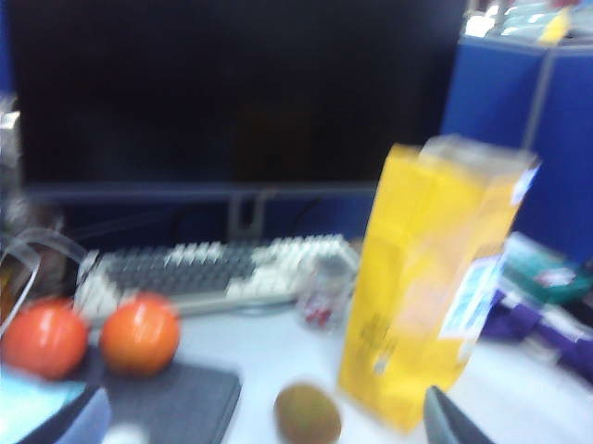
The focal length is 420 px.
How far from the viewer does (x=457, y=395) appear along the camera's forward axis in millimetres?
502

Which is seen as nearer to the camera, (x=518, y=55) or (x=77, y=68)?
(x=77, y=68)

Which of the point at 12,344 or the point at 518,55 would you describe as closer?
the point at 12,344

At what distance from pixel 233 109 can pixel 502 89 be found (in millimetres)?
615

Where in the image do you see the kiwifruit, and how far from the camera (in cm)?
[306,413], 39.4 cm

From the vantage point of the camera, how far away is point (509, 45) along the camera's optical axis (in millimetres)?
853

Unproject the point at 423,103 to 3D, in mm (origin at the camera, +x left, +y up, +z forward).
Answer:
(-194, 195, 685)

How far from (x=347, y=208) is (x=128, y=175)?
1.485ft

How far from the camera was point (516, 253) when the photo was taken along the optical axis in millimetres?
683

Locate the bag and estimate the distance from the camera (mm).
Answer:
(431,278), 384 mm

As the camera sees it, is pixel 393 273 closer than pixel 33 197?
Yes

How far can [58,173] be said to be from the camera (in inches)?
19.98

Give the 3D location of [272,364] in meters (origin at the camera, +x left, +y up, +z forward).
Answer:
(0.039, -0.177, 0.523)

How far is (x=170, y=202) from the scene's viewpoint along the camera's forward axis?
0.719 meters

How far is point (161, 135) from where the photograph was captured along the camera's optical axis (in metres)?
0.539

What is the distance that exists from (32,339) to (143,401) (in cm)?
12.2

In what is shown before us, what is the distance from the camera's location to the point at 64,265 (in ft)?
1.978

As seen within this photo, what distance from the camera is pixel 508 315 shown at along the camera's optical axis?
60.6 cm

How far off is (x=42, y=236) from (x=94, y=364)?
0.211 meters
